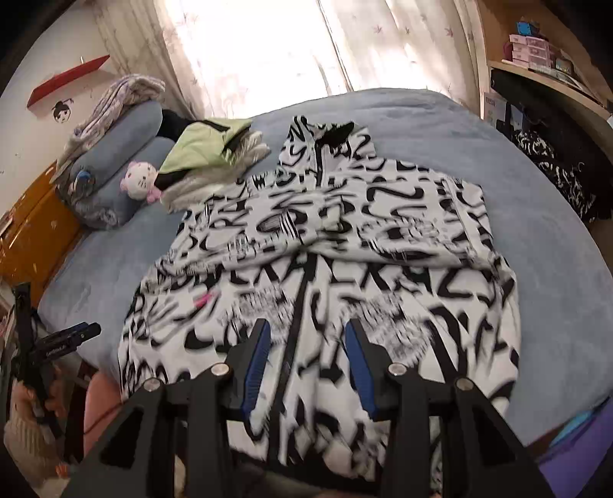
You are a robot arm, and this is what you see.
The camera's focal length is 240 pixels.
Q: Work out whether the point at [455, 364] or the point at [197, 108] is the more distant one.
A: The point at [197, 108] lies farther out.
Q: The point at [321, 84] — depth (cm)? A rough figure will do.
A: Looks like 114 cm.
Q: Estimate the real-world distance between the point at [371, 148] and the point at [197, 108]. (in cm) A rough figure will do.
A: About 144 cm.
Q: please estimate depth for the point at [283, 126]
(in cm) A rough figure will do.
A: Roughly 90 cm.
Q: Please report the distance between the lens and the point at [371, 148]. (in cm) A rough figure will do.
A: It's about 53 cm away.
